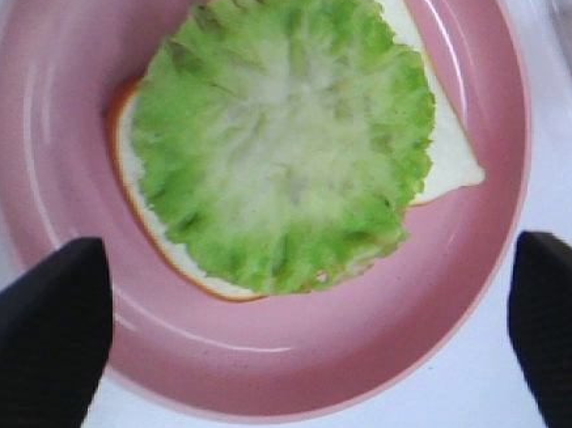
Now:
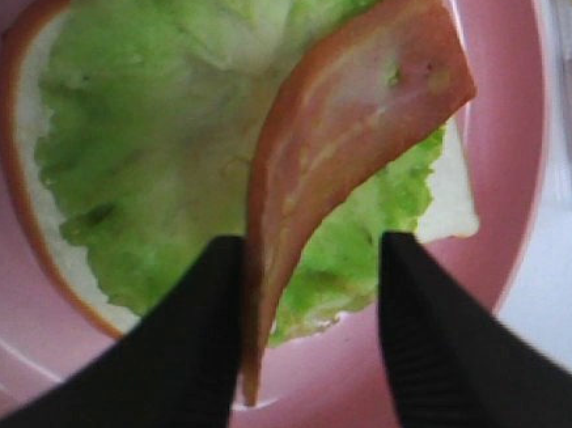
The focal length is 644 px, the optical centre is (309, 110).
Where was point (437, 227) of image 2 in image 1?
[447, 181]
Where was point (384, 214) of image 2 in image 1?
[397, 181]
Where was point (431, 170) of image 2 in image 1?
[430, 140]
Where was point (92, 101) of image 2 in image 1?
[165, 148]
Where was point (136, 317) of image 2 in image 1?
[228, 283]
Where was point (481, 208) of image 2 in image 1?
[486, 160]
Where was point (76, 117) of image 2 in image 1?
[158, 160]
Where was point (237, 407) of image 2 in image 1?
[321, 336]
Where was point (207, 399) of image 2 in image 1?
on the gripper
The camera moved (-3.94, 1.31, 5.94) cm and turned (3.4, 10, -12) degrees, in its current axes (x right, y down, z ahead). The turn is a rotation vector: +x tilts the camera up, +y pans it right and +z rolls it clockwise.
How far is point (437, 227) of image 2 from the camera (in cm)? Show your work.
Same point in image 1: (447, 181)
Lens distortion: small
Without the rotation = (447, 181) rotated by (-3.4, -10, 12) degrees = (313, 233)
Parallax in x = 313 - 437 = -124 px
Pixels from centre = 313 - 309 = 4 px
Depth = (focal length · move right - pixels from centre · move ahead) / parallax = (644 · (-3.94) - 4 · 5.94) / (-124) = (-2537.36 - 23.76) / (-124) = -2561.12 / (-124) = 20.7 cm
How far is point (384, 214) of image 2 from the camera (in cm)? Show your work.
Same point in image 1: (397, 181)
Lens distortion: small
Without the rotation = (397, 181) rotated by (-3.4, -10, 12) degrees = (264, 224)
Parallax in x = 264 - 384 = -120 px
Pixels from centre = 264 - 309 = -45 px
Depth = (focal length · move right - pixels from centre · move ahead) / parallax = (644 · (-3.94) - (-45) · 5.94) / (-120) = (-2537.36 - (-267.3)) / (-120) = -2270.06 / (-120) = 18.9 cm
